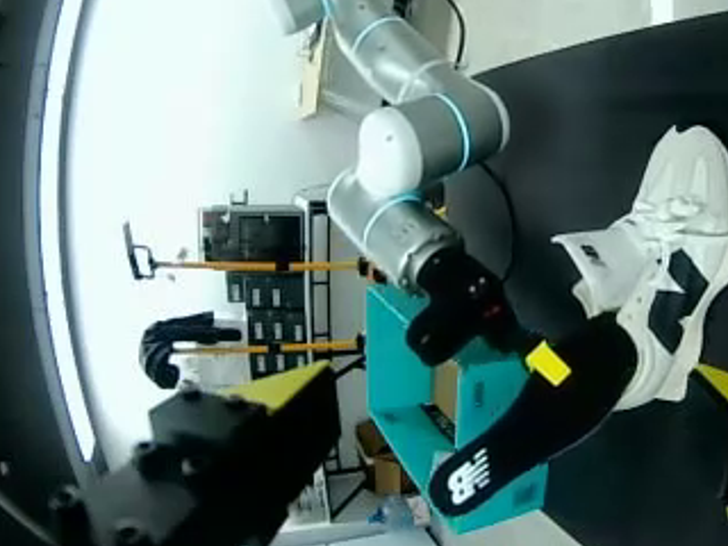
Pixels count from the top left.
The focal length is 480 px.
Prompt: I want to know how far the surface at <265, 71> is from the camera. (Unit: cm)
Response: 303.3

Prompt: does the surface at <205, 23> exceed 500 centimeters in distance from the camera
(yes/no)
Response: No.

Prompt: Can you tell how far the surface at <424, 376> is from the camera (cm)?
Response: 100.8

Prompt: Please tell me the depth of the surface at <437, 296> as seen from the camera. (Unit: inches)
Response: 19.0

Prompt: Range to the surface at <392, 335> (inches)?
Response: 38.0

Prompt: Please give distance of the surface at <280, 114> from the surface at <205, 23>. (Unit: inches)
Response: 33.7

